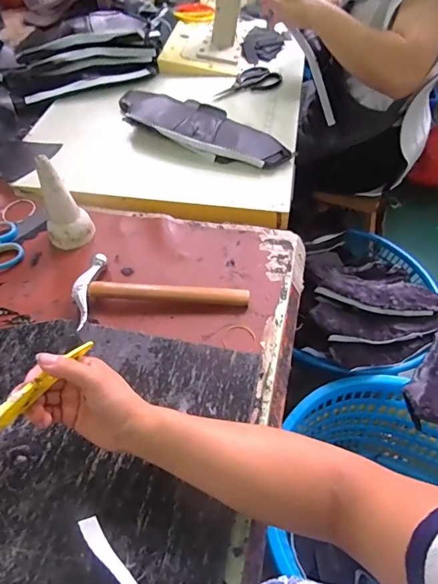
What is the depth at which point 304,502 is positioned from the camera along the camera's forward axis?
1.137ft

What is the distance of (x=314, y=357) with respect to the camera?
84.2 centimetres

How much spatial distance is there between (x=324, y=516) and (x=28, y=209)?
647 mm

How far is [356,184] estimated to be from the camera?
3.436 ft

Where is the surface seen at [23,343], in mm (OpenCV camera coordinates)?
(-253, 67, 517)

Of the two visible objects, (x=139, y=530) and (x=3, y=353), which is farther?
(x=3, y=353)

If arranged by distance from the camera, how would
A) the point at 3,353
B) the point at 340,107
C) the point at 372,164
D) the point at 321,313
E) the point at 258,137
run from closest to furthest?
1. the point at 3,353
2. the point at 258,137
3. the point at 321,313
4. the point at 340,107
5. the point at 372,164

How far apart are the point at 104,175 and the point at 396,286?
707mm

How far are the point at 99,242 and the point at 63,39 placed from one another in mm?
573

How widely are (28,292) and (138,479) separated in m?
0.33

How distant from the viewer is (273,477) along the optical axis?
354 millimetres

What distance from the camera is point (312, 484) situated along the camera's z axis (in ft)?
1.15

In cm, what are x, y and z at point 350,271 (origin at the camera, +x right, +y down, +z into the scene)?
(34.2, -5.3, 103.8)

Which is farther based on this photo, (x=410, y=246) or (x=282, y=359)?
(x=410, y=246)

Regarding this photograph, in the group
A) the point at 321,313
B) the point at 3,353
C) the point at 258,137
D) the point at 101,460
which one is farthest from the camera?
the point at 321,313

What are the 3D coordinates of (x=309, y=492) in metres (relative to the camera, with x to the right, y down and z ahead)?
(0.079, 0.174, 0.348)

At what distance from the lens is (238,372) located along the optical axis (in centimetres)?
47.7

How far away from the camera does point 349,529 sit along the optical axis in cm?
33.1

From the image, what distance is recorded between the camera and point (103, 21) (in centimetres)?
96.4

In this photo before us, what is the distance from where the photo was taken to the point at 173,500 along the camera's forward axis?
393 mm

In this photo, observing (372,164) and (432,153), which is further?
(432,153)

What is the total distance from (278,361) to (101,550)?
0.27m

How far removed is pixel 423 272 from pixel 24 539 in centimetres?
106.1
